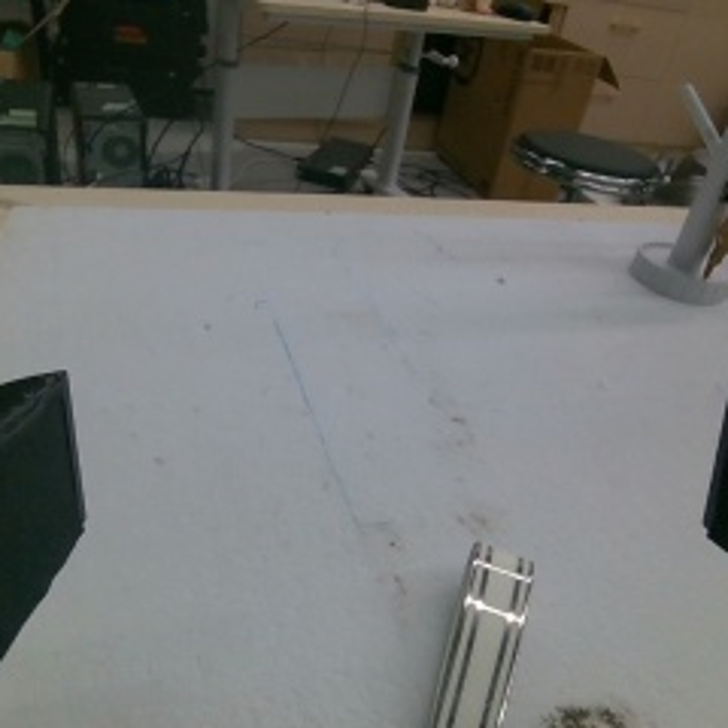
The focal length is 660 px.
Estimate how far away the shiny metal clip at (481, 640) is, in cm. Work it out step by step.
Real size ≈ 1.6 cm
Edges: (453, 634), (515, 648)
Size in the image = sqrt((515 - 453)^2 + (648 - 634)^2) = 64 px
Depth = focal length * real size / size in the image = 660 * 1.6 / 64 = 16.5 cm
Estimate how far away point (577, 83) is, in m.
2.203
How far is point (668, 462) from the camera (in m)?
0.268
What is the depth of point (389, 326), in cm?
32.8
